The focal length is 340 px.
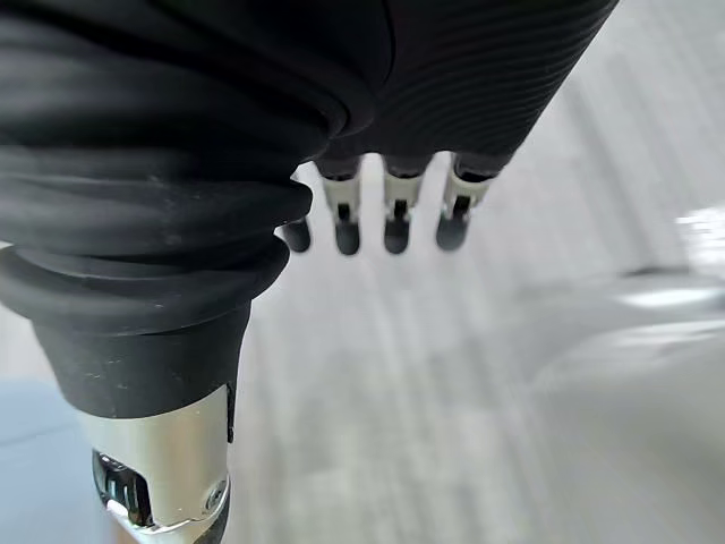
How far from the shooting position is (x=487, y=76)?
66mm

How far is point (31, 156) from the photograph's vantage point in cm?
4.4

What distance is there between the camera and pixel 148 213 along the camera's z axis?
0.162 ft

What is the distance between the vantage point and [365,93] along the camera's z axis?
0.207 feet

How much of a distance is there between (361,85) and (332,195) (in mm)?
77

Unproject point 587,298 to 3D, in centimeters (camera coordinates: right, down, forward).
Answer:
(34.6, 1.8, 50.7)

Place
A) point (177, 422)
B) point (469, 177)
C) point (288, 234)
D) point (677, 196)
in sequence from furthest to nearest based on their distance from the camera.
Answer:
1. point (677, 196)
2. point (288, 234)
3. point (469, 177)
4. point (177, 422)

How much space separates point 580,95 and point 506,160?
0.578 metres

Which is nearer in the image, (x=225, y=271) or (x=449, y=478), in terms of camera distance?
(x=225, y=271)

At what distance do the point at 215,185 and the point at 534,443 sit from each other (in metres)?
0.615

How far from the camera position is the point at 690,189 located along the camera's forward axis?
467 mm

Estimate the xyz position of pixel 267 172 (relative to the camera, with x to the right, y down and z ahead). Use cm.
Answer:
(-1.5, -2.0, 6.1)

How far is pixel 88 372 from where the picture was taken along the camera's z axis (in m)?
0.060

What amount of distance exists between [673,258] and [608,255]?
0.077 metres

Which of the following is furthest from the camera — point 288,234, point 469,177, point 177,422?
point 288,234

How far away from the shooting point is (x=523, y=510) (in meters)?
0.526

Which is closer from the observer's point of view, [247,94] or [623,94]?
[247,94]

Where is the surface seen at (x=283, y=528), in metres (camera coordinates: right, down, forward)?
(-0.137, 0.474, 0.670)

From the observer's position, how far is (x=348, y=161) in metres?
0.107

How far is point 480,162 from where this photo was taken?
99mm

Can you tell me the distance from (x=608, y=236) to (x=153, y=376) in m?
0.606

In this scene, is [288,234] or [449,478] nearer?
[288,234]

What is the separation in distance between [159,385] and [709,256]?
652 millimetres
